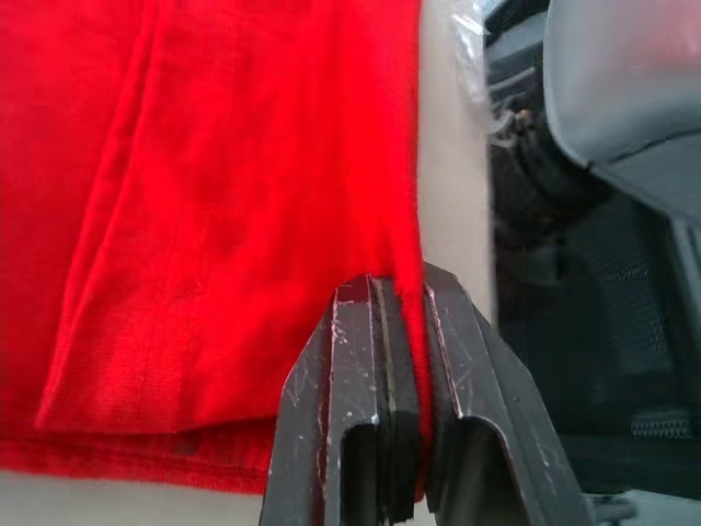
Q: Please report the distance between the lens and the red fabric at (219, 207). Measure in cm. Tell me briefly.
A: I'd say 10.4 centimeters.
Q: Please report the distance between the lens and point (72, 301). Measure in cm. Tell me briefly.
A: I'd say 8.3 centimeters.
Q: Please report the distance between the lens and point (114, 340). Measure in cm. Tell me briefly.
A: I'd say 8.1 centimeters.
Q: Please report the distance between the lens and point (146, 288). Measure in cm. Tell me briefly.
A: I'd say 8.8 centimeters.
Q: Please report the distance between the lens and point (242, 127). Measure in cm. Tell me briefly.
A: I'd say 11.8 centimeters.
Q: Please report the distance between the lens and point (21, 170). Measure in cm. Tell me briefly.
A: I'd say 9.1 centimeters.
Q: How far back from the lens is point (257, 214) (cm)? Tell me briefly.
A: It's 10.6 centimeters away.
